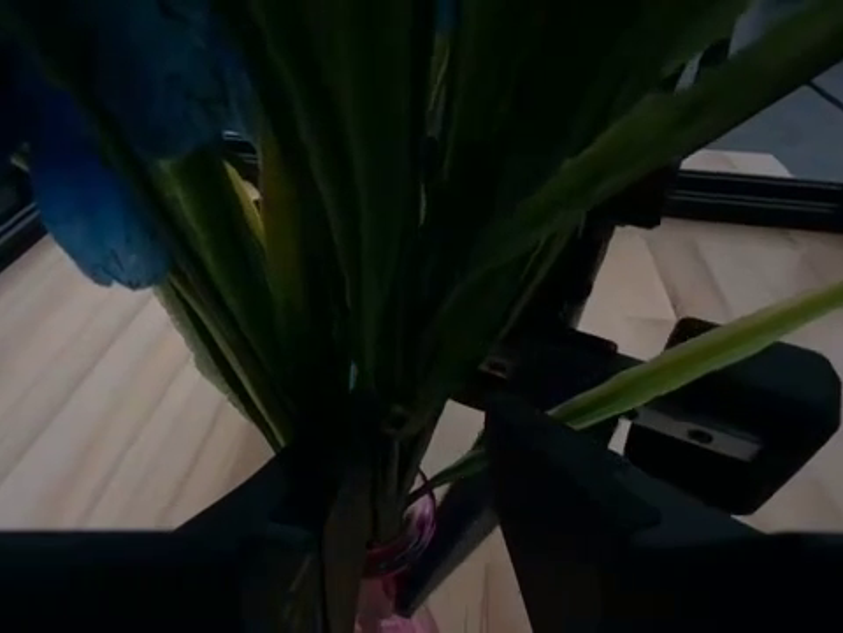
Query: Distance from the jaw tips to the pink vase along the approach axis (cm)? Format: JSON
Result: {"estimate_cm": 1.3}
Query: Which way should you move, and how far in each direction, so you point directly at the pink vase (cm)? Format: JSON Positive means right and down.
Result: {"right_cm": -0.8, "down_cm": 4.4}
